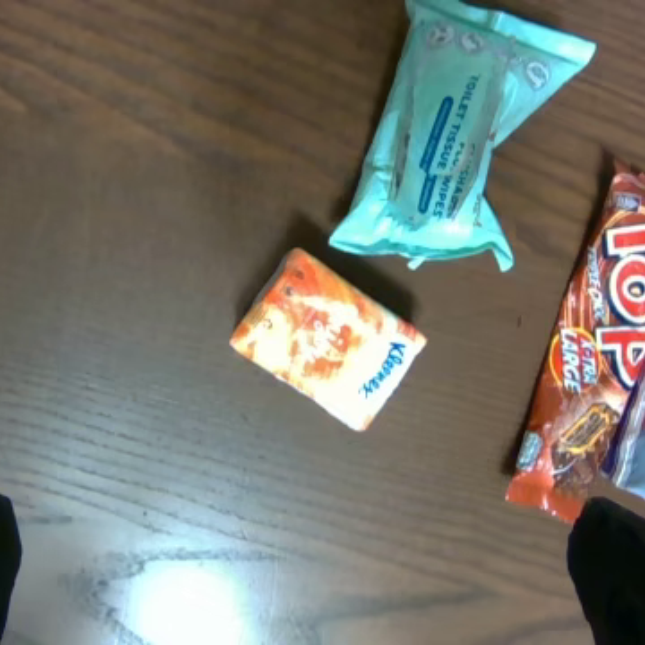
Query: Which half of the photo could be discarded by mistake without losing the red TOP candy bar, right or left?
A: right
B: left
Result: B
Query: If a banner gradually covered the image from the top down, which of the teal wipes pack or the red TOP candy bar would be hidden first?
A: the red TOP candy bar
B: the teal wipes pack
Result: B
Query: To drag the red TOP candy bar away from the teal wipes pack, should I pull it rightward in the picture?
A: no
B: yes
Result: B
